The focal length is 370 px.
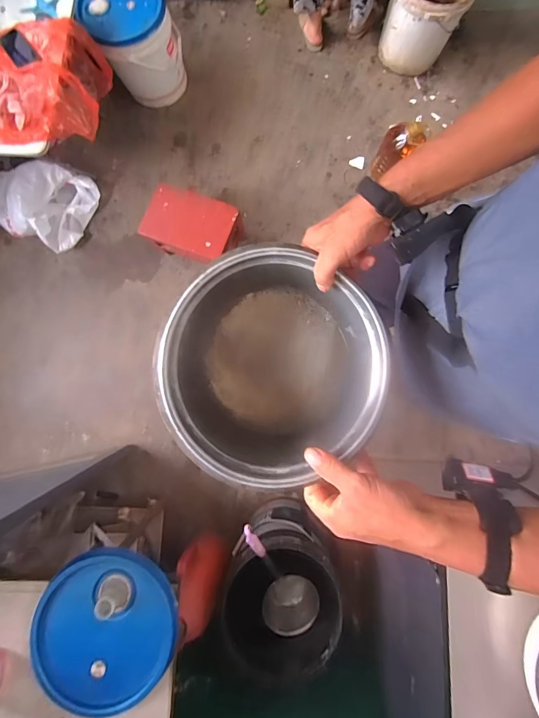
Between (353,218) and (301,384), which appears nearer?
(353,218)

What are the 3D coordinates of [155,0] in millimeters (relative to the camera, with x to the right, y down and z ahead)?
(-396, -1239, 1020)

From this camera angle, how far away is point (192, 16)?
1.357 m

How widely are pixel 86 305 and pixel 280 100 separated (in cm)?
120.7

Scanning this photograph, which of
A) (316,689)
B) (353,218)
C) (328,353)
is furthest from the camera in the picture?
(316,689)

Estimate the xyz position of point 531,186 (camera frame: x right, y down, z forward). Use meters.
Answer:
(0.225, -0.151, 0.274)

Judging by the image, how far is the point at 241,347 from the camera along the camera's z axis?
578 mm

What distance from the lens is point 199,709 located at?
1.095m

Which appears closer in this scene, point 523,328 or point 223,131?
point 523,328

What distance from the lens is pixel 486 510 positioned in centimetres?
40.2

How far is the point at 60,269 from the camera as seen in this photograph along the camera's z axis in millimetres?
1479

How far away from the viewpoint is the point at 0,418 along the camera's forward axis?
1557 mm

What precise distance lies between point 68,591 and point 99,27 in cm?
165.7

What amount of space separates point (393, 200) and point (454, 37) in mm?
1757

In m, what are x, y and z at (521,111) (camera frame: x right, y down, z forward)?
(0.247, -0.245, 0.296)

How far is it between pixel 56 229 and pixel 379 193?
1550 millimetres

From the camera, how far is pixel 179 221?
46.31 inches

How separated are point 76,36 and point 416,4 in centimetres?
117.3

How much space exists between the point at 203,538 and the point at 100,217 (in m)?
1.245

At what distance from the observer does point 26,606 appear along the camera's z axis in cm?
106.7

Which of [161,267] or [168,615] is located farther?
[161,267]

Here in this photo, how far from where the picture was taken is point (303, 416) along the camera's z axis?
58.8 cm

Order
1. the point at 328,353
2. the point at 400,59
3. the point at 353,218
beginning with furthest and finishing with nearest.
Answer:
the point at 400,59
the point at 328,353
the point at 353,218
